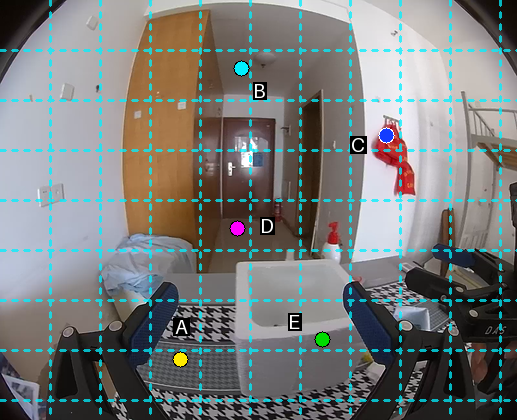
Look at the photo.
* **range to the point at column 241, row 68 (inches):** 86
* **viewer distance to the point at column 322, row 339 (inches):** 7
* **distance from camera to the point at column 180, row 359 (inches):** 11
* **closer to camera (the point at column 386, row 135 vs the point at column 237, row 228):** point at column 386, row 135
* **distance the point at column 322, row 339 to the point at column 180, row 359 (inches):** 10
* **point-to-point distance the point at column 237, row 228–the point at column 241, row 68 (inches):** 103
